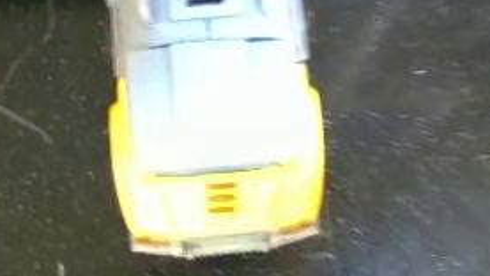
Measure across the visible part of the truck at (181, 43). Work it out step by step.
True span ≈ 4.8 cm
Edges: (112, 50), (307, 32)
Span in the image = √((307 - 112)² + (50 - 32)²) = 196 px
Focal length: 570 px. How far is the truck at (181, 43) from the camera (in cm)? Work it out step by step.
Depth = focal length × true span / span in the image = 570 × 4.8 / 196 = 14.0 cm
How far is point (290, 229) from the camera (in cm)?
16.2
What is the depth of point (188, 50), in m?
0.132
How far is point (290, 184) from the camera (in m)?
0.151
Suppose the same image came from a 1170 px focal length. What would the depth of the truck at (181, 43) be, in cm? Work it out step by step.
Depth = focal length × true span / span in the image = 1170 × 4.8 / 196 = 28.7 cm
